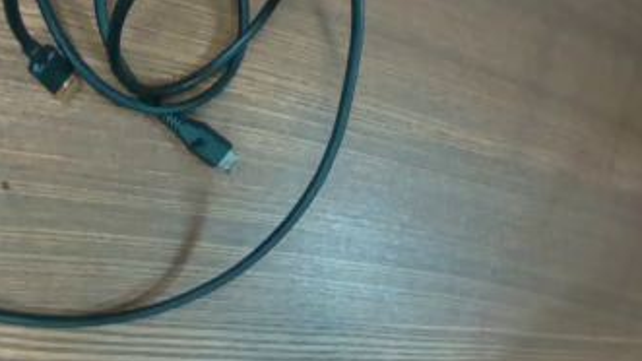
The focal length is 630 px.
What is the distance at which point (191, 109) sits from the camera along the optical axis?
31.1 centimetres

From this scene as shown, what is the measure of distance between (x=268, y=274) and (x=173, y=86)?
11.6cm

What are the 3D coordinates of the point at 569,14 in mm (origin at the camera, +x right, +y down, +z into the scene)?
(171, -115, 486)

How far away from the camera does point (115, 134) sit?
0.294 metres

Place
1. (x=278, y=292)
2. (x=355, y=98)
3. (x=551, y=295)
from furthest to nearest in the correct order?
(x=551, y=295), (x=355, y=98), (x=278, y=292)

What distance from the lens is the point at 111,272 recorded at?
0.970 feet

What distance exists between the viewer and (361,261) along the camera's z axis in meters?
0.389

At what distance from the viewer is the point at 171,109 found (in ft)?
0.993

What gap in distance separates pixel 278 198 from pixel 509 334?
0.223 m

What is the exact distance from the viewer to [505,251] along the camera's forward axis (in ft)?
1.520

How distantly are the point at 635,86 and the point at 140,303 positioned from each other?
423 millimetres

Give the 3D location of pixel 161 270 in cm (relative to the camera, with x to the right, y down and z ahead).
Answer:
(-8.1, 4.6, 31.2)

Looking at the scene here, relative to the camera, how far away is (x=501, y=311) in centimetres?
46.6

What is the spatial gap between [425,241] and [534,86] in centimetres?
14.0

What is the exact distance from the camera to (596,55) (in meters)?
0.506

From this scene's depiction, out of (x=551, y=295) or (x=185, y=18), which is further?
(x=551, y=295)

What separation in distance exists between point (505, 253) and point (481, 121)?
9.5 cm

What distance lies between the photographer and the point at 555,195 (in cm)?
49.1

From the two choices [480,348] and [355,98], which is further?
[480,348]

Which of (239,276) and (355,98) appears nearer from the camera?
(239,276)

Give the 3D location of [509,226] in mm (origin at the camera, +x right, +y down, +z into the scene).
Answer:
(128, 33, 464)

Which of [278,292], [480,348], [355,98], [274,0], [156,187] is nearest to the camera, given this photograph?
[156,187]

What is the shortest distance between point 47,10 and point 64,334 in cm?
15.0
